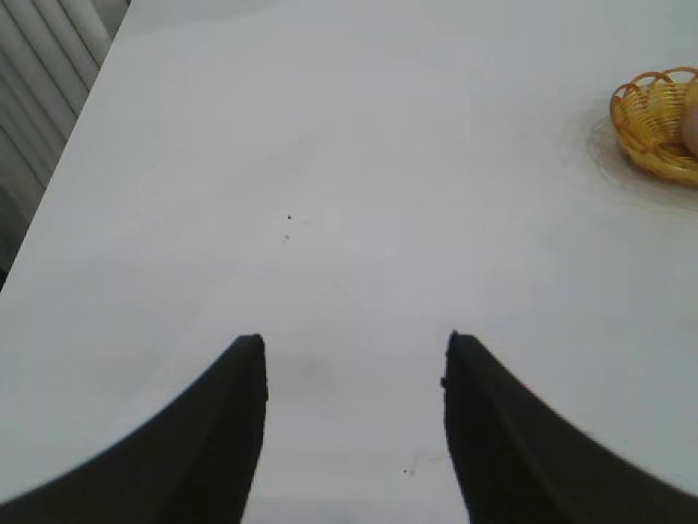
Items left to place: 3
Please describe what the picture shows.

The picture shows two dark gripper fingers over a largely empty pale table, with a yellow woven basket partly in view at the right edge.

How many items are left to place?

There are 3 items left to place.

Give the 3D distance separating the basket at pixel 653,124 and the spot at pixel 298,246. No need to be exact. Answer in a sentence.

The real-world distance between the basket at pixel 653,124 and the spot at pixel 298,246 is approximately 0.30 m.

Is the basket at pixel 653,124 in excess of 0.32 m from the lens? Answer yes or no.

Yes

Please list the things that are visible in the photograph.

A yellow woven basket holding a partly visible rounded item, a pale table and two dark gripper fingers are visible.

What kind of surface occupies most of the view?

Most of the view is occupied by a smooth, whitish tabletop.

